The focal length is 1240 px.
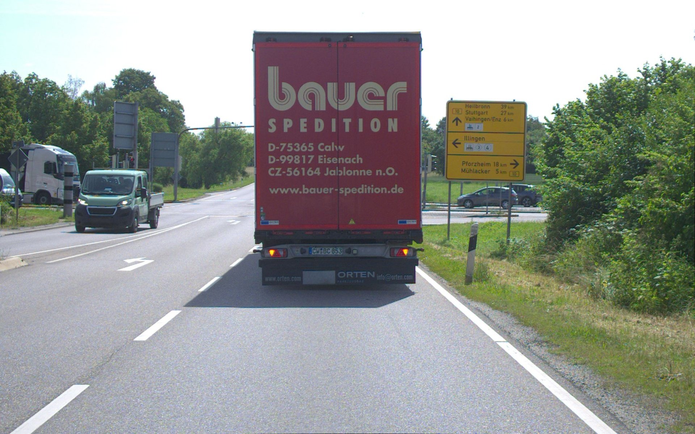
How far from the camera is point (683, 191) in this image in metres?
19.5

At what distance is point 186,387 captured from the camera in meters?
9.62

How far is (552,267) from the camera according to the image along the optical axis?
2894 cm

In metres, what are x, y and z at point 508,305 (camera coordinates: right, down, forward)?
(2.22, 1.25, 16.81)

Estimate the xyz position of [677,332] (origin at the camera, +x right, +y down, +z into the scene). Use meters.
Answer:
(3.81, 1.37, 14.22)

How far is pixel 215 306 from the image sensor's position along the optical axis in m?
16.4

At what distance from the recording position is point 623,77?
112ft

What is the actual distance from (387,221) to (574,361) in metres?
7.46

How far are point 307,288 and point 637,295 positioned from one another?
5.44 m

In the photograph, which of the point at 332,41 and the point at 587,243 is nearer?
the point at 332,41

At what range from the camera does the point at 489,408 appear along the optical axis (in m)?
8.87

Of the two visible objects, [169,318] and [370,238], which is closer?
[169,318]

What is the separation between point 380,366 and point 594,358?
2.12 meters

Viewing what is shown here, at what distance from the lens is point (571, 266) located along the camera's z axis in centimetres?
2559

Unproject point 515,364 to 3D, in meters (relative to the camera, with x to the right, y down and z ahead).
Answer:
(1.51, 1.34, 11.06)

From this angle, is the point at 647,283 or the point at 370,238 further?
the point at 647,283

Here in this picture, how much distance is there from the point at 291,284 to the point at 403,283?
66.3 inches

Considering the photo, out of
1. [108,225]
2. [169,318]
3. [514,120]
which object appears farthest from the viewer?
[108,225]

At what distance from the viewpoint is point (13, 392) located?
9271 millimetres

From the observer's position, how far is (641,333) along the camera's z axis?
1361 cm

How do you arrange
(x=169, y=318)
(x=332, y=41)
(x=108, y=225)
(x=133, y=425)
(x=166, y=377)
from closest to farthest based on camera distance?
(x=133, y=425)
(x=166, y=377)
(x=169, y=318)
(x=332, y=41)
(x=108, y=225)

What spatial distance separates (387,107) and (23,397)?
10.3 meters

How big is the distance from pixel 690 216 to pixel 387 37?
17.9 ft
